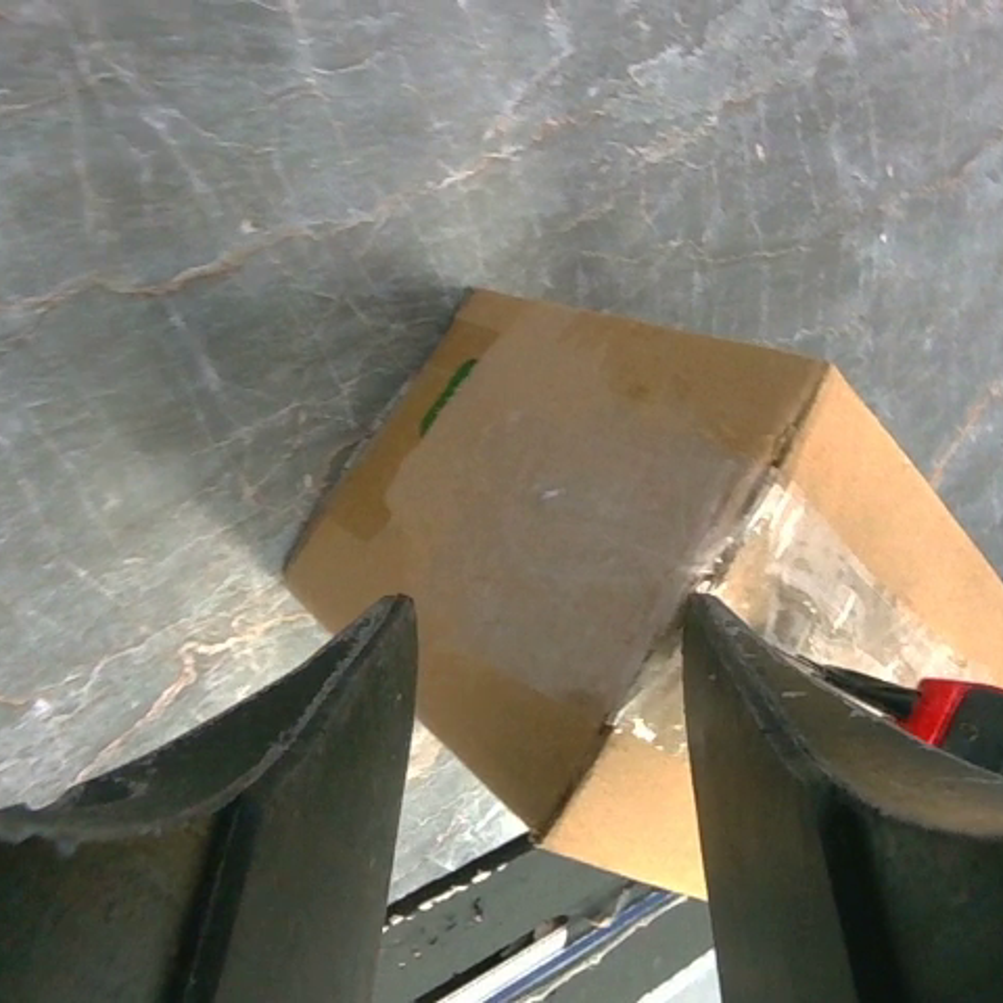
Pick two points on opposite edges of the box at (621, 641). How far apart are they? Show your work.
Actual size ≈ 9.4 cm
Opposite edges: (484, 778), (862, 403)
Size in pixels = √((862 - 484)² + (778 - 403)²) = 532 px
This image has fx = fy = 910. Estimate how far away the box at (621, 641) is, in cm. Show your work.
Depth = focal length · actual size / size in pixels = 910 · 9.4 / 532 = 16.1 cm
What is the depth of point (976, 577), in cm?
20.2
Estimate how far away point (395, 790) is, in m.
0.127
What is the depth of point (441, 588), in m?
0.186
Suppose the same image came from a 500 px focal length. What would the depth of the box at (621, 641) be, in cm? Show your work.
Depth = focal length · actual size / size in pixels = 500 · 9.4 / 532 = 8.8 cm
